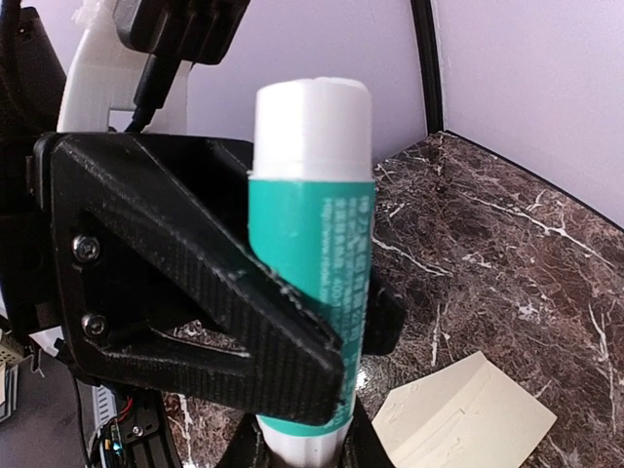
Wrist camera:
Query: With the surface at (93, 251) as zero, what's the depth of the surface at (88, 115)? Measure in cm. A rough figure will do.
Result: 2 centimetres
Query: With the surface at (292, 312) as zero, what's the depth of the surface at (439, 270)?
1: 62 centimetres 2: 162 centimetres 3: 100 centimetres 4: 38 centimetres
Result: 4
Query: With the surface at (319, 432) as zero, what's the depth of the surface at (58, 446)?
1: 7 centimetres 2: 14 centimetres 3: 29 centimetres
Result: 3
Query: I'd like the distance from the camera to the surface at (555, 181).
1: 27 centimetres 2: 48 centimetres 3: 87 centimetres
Result: 2
